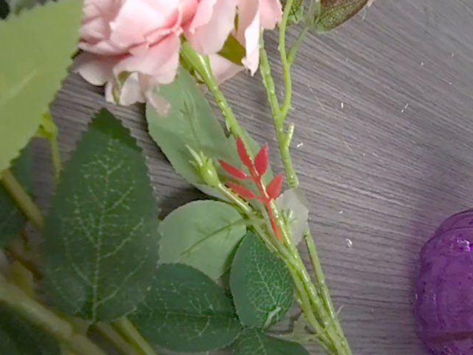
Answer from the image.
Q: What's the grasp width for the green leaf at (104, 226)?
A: 2.8 centimetres
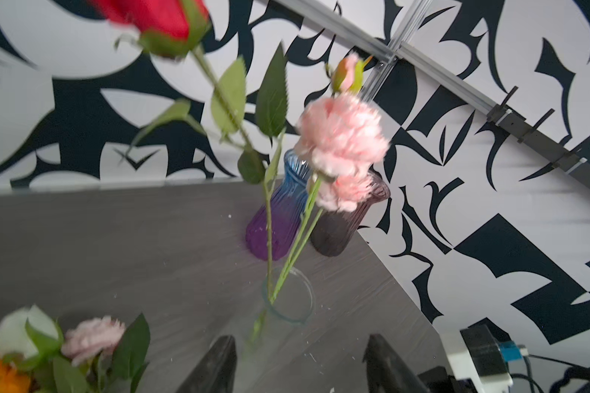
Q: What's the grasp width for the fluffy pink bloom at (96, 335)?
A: 3.8 centimetres
